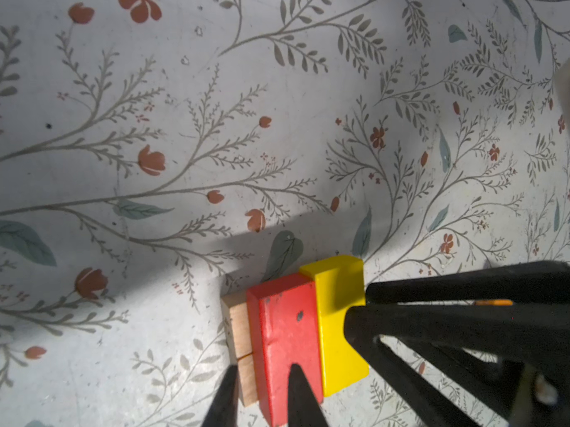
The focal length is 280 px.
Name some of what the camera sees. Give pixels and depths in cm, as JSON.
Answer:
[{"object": "red brick", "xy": [284, 335], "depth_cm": 12.4}]

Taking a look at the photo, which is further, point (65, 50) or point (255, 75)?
point (255, 75)

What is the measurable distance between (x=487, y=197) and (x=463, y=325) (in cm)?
20.3

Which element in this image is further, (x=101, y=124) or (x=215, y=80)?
(x=215, y=80)

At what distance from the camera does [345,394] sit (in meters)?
0.19

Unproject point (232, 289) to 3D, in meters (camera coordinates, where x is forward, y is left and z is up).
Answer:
(0.141, 0.028, -0.037)

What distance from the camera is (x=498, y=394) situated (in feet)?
0.41

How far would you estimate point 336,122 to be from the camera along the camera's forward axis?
0.549 ft

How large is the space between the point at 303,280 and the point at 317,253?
3.8cm

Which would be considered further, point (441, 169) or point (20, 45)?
point (441, 169)

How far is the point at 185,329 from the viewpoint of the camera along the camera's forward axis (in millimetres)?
130

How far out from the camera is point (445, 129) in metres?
0.22

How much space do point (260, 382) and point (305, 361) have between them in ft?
0.07

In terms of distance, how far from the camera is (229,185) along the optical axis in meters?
0.14

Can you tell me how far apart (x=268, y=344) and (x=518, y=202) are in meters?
0.29

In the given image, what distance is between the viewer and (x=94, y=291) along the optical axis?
0.11 meters

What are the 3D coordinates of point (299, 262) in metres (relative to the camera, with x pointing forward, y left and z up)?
(0.161, -0.007, -0.027)

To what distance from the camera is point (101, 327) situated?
0.364 ft
